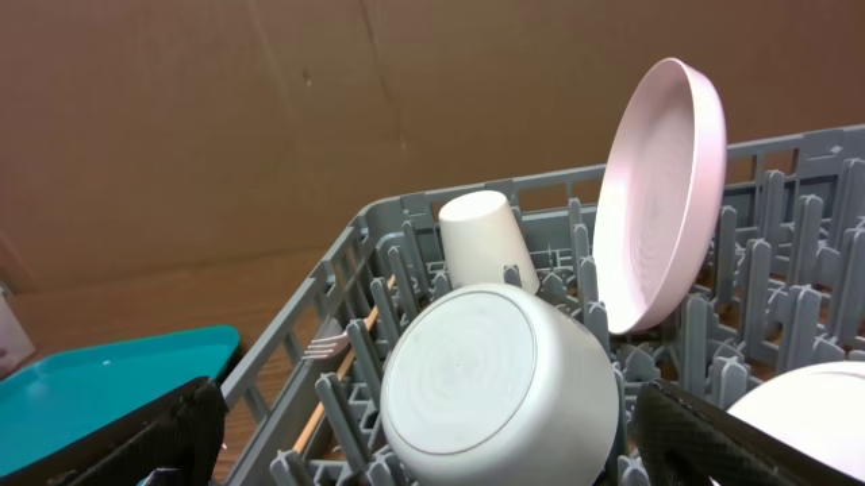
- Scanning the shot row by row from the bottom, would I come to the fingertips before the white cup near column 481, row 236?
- Yes
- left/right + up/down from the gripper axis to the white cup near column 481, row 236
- Right by 3.9 centimeters, down by 6.5 centimeters
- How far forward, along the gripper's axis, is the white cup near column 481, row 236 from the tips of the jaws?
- ~23.5 centimeters
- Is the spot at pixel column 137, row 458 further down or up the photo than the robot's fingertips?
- Down
